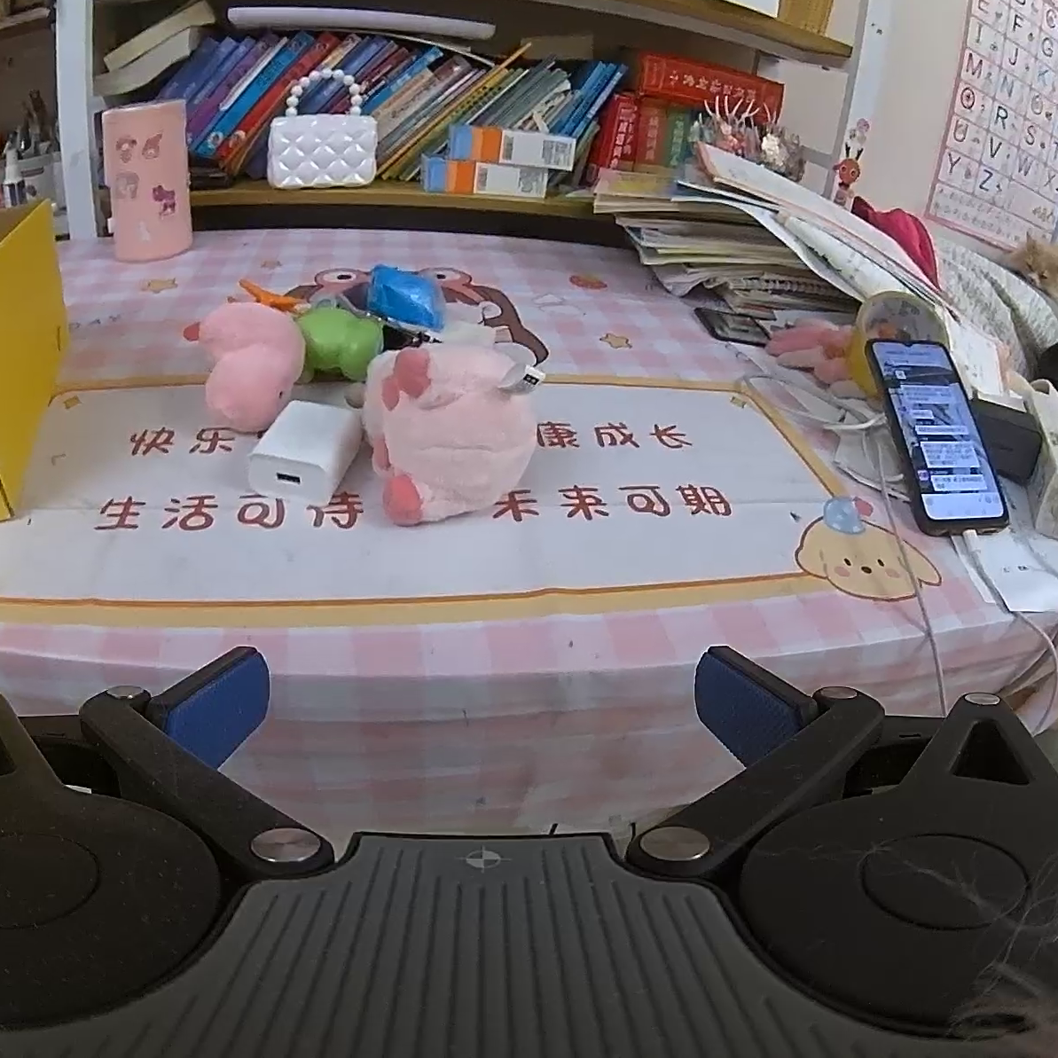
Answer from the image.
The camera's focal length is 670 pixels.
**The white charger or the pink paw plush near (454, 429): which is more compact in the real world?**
the white charger

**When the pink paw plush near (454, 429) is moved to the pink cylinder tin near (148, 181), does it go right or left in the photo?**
left

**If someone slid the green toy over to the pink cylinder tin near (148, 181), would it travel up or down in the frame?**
up

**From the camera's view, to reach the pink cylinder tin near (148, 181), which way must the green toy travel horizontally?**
left

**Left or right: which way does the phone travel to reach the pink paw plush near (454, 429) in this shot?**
left

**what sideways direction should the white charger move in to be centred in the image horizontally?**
right

